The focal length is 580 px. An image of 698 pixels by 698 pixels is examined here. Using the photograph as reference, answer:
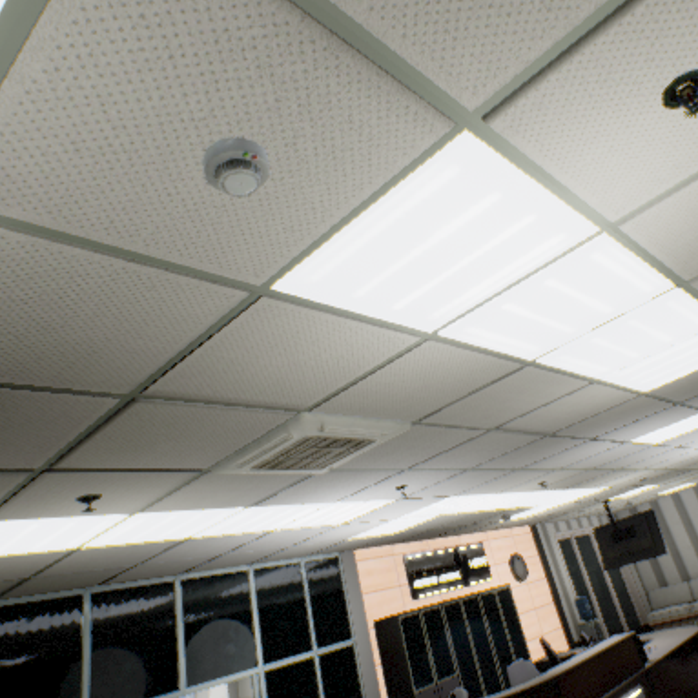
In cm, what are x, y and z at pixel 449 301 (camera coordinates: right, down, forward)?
(46, -22, 258)

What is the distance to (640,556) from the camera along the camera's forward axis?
37.8 ft

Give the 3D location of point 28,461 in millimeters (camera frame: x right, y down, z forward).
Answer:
(-1626, 560, 3304)

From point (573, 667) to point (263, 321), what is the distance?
6.30 m

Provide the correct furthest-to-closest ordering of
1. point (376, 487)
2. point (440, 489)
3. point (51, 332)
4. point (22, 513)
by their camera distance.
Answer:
point (440, 489), point (376, 487), point (22, 513), point (51, 332)

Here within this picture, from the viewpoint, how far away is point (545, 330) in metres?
3.12

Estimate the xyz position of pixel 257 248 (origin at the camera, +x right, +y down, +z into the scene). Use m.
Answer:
(-0.29, -0.34, 1.97)

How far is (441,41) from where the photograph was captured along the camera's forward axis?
1334 mm

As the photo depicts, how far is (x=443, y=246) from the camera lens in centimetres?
216

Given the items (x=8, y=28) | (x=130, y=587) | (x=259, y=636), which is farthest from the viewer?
(x=259, y=636)

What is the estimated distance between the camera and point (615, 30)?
1.37 metres

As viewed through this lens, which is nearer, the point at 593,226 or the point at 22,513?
the point at 593,226

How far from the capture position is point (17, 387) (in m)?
2.56

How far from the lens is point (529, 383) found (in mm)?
3921

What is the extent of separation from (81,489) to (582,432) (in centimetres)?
442

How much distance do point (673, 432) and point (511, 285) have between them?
572cm

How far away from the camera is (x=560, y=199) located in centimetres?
204

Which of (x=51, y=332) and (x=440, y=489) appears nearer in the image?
(x=51, y=332)

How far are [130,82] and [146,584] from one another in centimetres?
742

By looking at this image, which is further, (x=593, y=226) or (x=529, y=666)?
(x=529, y=666)

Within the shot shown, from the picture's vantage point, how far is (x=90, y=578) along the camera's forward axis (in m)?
6.74

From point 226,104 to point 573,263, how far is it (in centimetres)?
169

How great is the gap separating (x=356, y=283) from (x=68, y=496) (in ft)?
8.89
